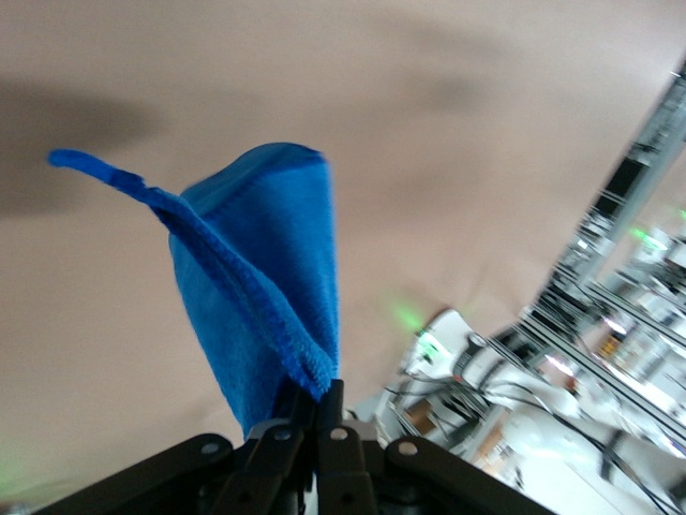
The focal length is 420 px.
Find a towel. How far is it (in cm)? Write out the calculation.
Position in the image: (251, 230)
Edge pixels: (177, 281), (328, 172)
Size in the image = sqrt((328 - 177)^2 + (281 - 172)^2) = 186 px
Physical size ≈ 10.8 cm
Depth = focal length * physical size / size in the image = 420 * 10.8 / 186 = 24.4 cm
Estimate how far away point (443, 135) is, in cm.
71.5
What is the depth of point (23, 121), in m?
0.353
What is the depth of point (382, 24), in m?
0.517
